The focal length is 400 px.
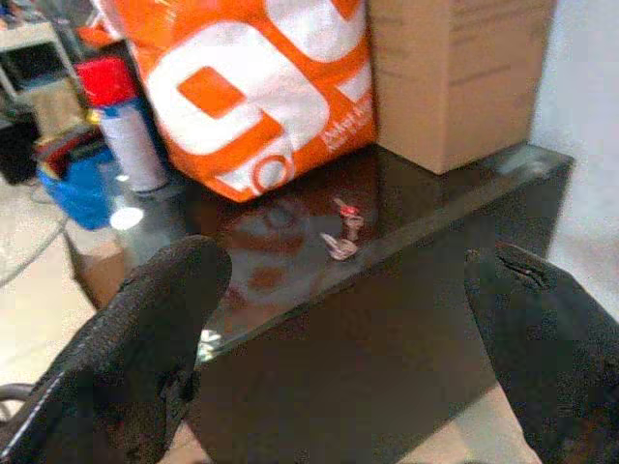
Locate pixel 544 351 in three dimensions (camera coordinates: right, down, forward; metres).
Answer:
(0.042, 0.021, 0.070)

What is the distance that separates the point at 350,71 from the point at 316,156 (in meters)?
0.123

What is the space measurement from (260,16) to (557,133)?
443 mm

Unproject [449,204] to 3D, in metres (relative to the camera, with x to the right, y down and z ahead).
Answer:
(0.169, -0.035, 0.484)

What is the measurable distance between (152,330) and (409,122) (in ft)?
1.772

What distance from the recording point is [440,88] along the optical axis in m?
0.477

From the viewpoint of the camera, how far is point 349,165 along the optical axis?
23.47 inches

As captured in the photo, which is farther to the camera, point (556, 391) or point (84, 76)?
point (84, 76)

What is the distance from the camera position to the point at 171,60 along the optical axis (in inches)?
17.61

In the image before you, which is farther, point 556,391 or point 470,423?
point 470,423

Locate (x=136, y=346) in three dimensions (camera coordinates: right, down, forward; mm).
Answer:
(-28, 18, 63)

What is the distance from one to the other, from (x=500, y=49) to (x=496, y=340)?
1.692 feet

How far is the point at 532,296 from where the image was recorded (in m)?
0.074

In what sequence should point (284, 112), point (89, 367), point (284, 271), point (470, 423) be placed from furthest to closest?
point (470, 423), point (284, 112), point (284, 271), point (89, 367)

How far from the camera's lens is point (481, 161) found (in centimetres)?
55.8

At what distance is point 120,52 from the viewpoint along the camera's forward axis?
1.742ft

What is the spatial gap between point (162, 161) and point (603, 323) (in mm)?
624

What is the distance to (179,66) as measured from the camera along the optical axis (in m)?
0.451

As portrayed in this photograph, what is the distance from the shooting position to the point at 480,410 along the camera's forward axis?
824 millimetres

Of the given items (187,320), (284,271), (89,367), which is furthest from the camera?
(284,271)

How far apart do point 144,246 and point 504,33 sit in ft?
1.738

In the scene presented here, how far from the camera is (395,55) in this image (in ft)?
1.707

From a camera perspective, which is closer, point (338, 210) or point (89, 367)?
point (89, 367)
